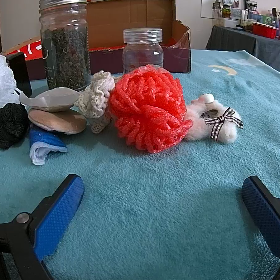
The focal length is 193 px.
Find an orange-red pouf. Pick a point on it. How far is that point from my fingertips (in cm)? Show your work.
Where the fingertips would meet: at (163, 175), depth ≈ 12.9 cm
Orange-red pouf: at (148, 108), depth ≈ 12.1 cm
Forward = object depth - fingertip depth = 12.1 - 12.9 = -0.8 cm
Right of the fingertips ≈ -1.0 cm
Down from the fingertips ≈ -4.6 cm
Total distance = sqrt(forward^2 + right^2 + down^2) = sqrt((-0.8)^2 + (-1.0)^2 + (-4.6)^2) = 4.8 cm
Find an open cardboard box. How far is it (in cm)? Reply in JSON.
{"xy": [139, 24], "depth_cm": 48.2}
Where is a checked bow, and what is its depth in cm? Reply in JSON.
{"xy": [213, 120], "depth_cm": 15.1}
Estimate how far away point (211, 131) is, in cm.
14.7
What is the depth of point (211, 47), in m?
1.29
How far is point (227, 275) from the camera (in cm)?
6.3
